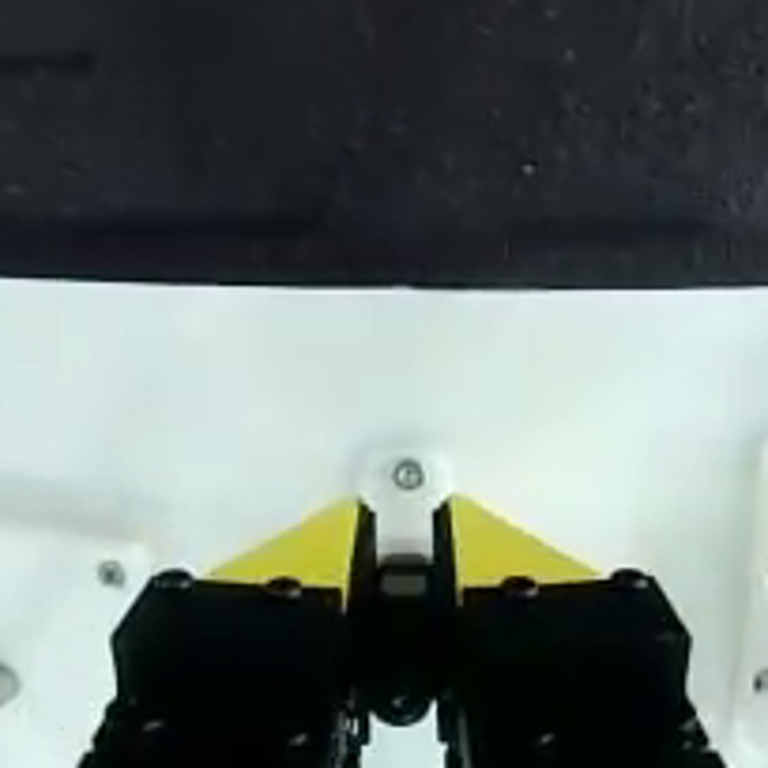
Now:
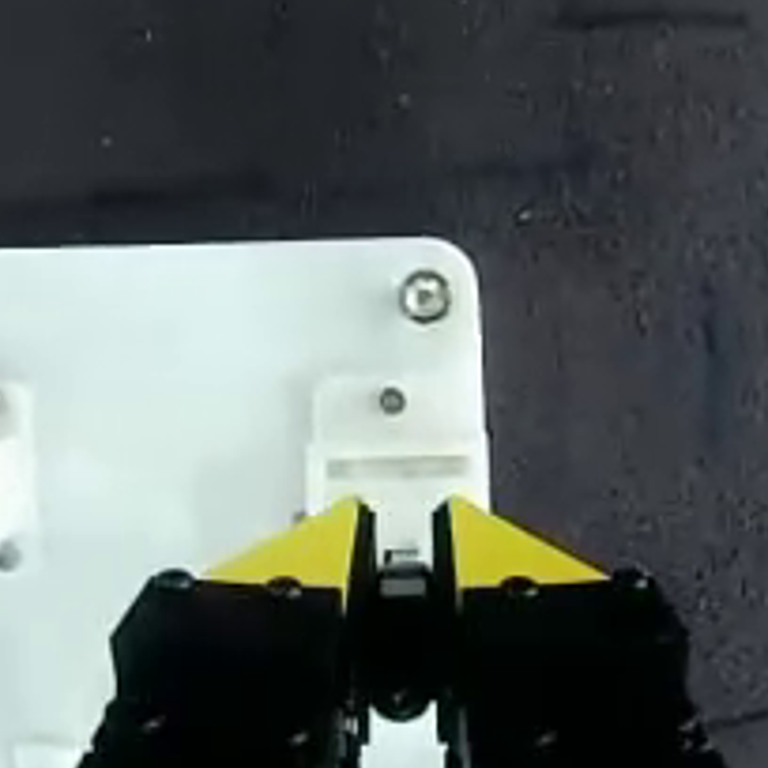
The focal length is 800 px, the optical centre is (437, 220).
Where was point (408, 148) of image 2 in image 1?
out of view
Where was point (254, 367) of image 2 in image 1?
[712, 421]
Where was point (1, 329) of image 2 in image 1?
[419, 387]
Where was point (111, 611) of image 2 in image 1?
hidden
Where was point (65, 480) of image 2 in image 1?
hidden
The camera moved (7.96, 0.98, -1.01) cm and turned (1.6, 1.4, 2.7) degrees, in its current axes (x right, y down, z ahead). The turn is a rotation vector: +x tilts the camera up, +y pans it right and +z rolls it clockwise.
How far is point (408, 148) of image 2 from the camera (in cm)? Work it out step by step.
Match in image 1: out of view, so can't triangulate
Depth ≈ 15.6 cm
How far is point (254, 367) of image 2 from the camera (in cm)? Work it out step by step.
Match in image 1: (712, 421)
Lens distortion: too large to triangulate
Depth ≈ 14.0 cm
